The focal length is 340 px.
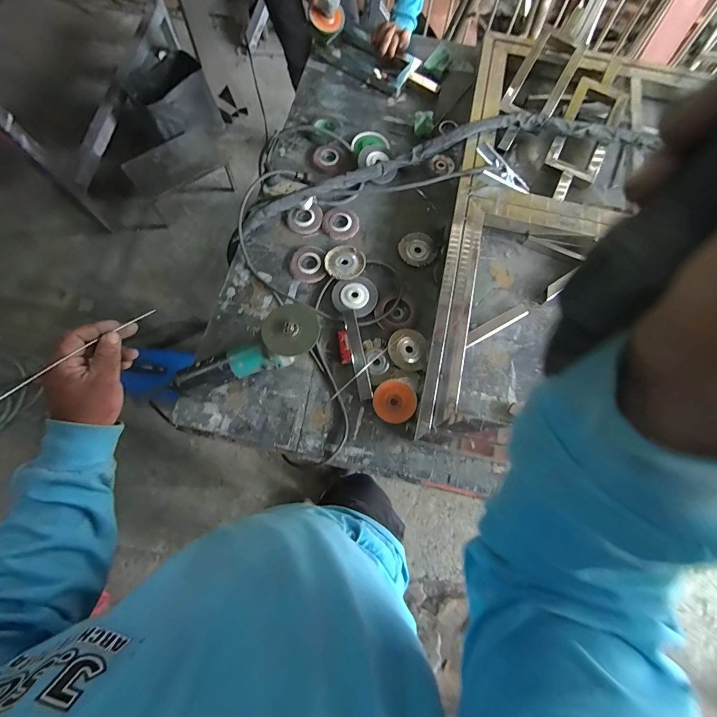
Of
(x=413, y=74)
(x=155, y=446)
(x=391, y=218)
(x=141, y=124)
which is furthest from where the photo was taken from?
(x=141, y=124)

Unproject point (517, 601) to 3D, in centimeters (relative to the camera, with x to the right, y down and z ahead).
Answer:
(10.2, 15.5, 21.6)

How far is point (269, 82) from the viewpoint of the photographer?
1651 mm

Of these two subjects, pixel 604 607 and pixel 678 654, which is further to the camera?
pixel 678 654

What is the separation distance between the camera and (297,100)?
882mm

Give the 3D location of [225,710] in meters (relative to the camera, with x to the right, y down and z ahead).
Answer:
(-0.072, 0.190, 0.182)

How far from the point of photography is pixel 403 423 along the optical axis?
65.0 cm

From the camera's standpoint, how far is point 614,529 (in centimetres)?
14.9

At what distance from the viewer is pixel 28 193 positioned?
139.0cm

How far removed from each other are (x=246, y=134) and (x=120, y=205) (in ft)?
2.259

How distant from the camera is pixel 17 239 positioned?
1391 mm

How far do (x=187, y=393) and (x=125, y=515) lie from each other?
2.624ft

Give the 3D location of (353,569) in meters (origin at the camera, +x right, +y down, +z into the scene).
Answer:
(-0.005, 0.210, 0.337)

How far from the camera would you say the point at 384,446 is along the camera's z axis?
2.112 feet

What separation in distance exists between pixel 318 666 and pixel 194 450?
45.43 inches

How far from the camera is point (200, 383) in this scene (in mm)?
606

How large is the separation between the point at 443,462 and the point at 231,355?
44.6 centimetres

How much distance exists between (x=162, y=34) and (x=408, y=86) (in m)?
1.494

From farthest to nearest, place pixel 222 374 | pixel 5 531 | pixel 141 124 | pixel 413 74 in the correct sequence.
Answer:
pixel 141 124 → pixel 413 74 → pixel 222 374 → pixel 5 531

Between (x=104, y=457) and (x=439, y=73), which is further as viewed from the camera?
(x=439, y=73)

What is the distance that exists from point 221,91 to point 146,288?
41.30 inches

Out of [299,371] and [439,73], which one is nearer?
[299,371]

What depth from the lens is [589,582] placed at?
19.0cm
